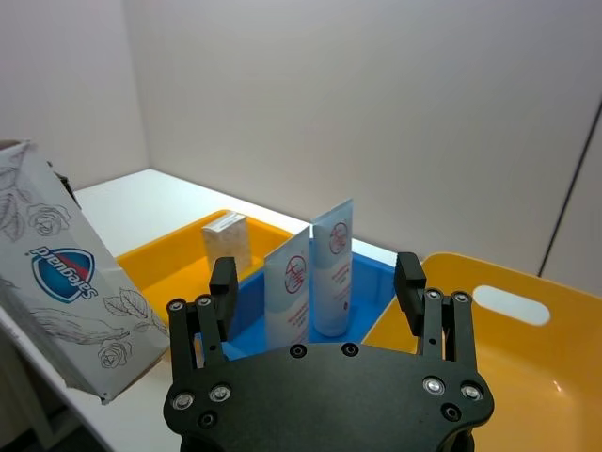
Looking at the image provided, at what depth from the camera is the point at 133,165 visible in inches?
40.73

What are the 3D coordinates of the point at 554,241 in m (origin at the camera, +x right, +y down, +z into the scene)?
(0.364, 0.024, 0.529)

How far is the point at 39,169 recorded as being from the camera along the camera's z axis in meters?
0.14

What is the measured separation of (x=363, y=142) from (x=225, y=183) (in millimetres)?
382

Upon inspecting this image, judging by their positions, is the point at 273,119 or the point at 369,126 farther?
the point at 273,119

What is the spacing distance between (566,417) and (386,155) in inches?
16.58

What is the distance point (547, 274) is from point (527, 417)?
24.7 cm

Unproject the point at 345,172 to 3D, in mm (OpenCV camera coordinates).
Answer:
(79, -96, 682)

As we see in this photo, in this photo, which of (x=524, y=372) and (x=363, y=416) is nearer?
(x=363, y=416)

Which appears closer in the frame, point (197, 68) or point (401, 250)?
point (401, 250)

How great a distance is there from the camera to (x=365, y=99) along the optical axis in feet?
1.99

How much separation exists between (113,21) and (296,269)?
852 mm

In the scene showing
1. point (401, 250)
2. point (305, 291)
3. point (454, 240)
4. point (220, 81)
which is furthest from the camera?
point (220, 81)

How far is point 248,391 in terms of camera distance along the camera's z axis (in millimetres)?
108

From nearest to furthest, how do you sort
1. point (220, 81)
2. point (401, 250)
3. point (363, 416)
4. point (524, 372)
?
point (363, 416)
point (524, 372)
point (401, 250)
point (220, 81)

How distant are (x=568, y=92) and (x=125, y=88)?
94.6 cm

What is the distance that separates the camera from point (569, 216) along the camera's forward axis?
505 millimetres

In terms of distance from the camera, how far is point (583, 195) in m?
0.49

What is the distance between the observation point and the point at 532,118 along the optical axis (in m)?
0.49

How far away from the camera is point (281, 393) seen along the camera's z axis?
10.7 cm

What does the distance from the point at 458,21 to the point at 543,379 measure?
46.4 centimetres

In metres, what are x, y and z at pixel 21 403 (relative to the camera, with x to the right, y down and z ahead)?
(-0.728, 0.463, 0.950)

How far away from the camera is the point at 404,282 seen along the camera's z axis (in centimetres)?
16.0
